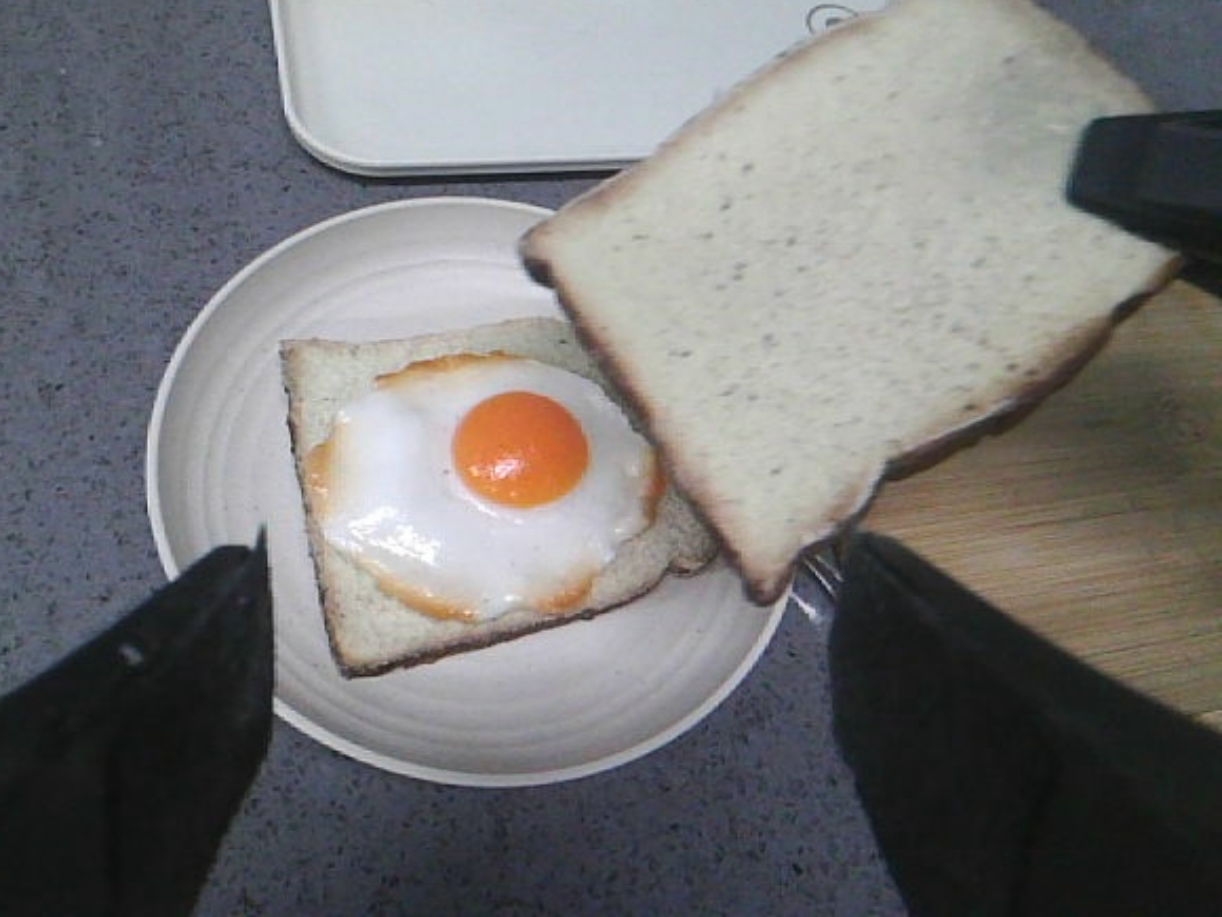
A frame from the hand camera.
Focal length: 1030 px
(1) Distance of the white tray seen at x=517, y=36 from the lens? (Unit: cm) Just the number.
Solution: 46.1
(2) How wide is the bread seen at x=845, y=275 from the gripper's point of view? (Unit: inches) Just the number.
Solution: 5.4
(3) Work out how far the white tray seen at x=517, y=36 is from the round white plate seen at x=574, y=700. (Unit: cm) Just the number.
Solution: 29.4
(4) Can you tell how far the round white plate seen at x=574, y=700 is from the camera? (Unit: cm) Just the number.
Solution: 29.6
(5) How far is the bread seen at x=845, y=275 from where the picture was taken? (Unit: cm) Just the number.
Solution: 23.4
